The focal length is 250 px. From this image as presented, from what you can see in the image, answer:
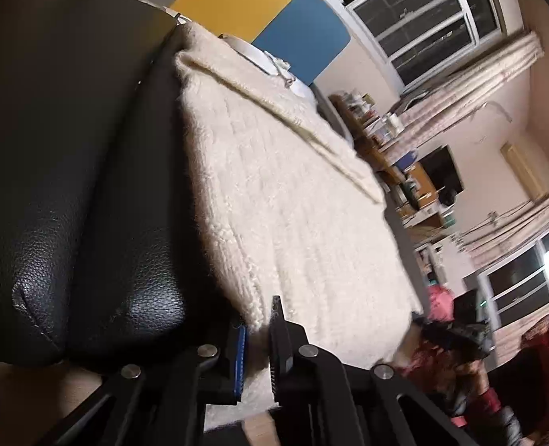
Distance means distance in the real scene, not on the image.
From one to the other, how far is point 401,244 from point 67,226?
2.161 ft

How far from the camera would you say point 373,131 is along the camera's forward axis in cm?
138.4

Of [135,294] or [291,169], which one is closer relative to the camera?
[135,294]

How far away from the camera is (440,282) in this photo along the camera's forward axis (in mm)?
2299

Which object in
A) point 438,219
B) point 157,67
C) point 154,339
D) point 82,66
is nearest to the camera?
point 154,339

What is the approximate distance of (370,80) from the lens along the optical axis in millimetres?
1379

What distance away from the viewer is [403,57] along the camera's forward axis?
1348 mm

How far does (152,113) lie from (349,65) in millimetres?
1546

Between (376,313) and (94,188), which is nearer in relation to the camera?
(94,188)

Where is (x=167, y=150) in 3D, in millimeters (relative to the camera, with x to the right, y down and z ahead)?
(-73, -51, 153)

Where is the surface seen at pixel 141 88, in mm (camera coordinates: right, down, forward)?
(-112, -119, 166)

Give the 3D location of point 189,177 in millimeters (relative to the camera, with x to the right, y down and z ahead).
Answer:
(-56, -31, 154)

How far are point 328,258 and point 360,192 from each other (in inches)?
10.27

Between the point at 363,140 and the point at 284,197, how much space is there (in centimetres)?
126.6

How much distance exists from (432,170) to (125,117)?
9.174 feet

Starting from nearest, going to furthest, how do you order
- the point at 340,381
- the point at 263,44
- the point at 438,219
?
the point at 340,381 < the point at 263,44 < the point at 438,219

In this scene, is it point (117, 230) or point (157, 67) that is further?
point (157, 67)

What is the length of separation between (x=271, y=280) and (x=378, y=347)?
0.579 ft

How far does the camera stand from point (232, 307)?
0.12 m

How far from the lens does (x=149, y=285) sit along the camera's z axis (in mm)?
103

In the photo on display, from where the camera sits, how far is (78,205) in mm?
93

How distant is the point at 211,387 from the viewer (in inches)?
2.68

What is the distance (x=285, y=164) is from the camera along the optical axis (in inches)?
9.66
